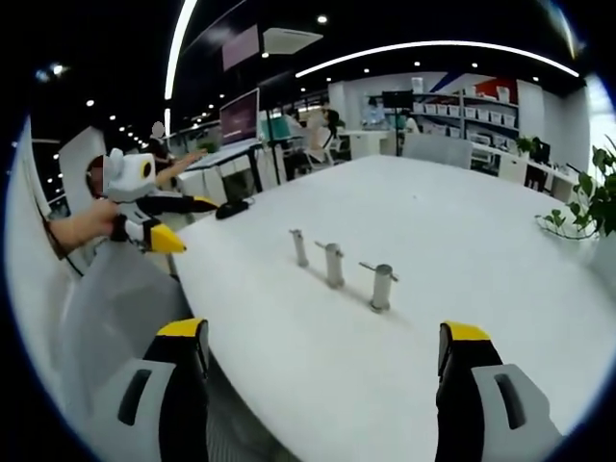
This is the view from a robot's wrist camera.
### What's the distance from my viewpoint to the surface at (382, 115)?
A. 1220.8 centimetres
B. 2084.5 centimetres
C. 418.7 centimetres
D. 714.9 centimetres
C

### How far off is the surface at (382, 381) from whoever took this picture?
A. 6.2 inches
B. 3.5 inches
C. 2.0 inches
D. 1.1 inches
A

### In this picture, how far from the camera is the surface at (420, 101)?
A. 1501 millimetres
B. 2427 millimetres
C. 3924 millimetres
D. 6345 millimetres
C

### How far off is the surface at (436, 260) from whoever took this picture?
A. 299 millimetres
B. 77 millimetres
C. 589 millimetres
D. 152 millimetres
A

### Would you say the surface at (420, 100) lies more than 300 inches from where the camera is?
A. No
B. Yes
A

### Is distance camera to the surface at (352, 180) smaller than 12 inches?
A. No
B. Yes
A

